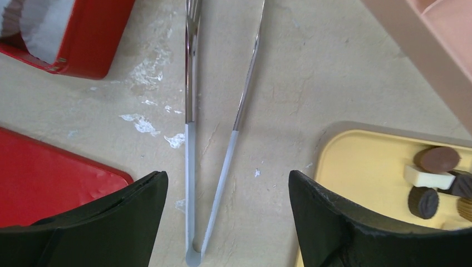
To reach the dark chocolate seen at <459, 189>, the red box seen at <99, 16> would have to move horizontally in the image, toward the right.
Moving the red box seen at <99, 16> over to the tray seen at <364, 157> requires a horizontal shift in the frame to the right.
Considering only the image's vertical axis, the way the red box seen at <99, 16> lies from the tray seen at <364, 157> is up.
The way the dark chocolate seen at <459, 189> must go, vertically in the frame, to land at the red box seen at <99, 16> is up.
